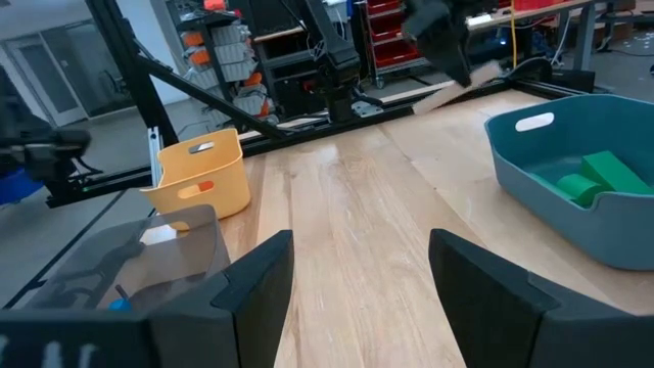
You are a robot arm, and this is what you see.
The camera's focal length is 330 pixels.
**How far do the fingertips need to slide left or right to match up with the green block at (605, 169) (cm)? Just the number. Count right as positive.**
+27.5

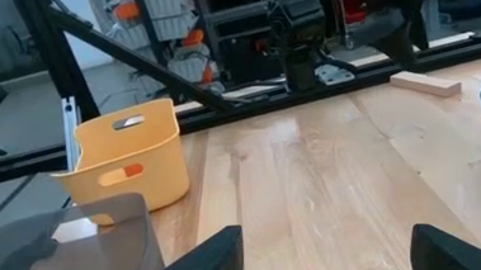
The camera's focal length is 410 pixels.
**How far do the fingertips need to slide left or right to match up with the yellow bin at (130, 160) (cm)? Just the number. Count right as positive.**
-17.4

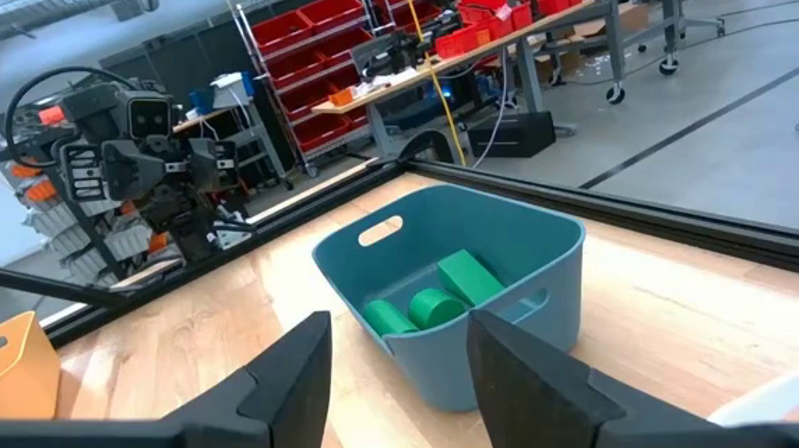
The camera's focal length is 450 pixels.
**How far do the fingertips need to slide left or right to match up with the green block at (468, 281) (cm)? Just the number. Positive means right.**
+8.4

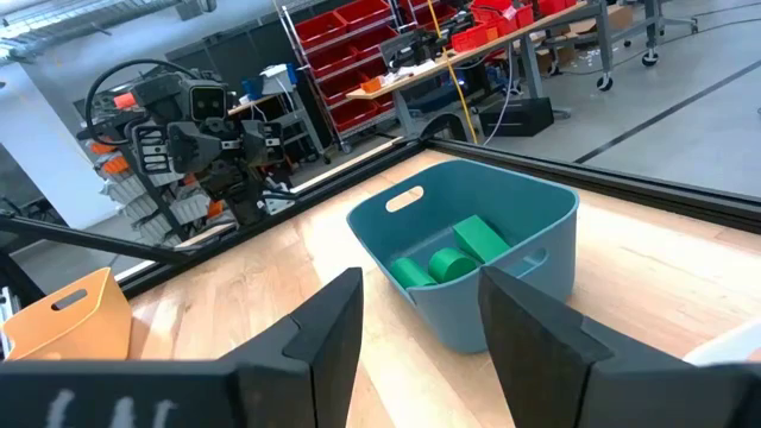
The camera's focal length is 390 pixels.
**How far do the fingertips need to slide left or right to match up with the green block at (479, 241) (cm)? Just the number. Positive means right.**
+8.4

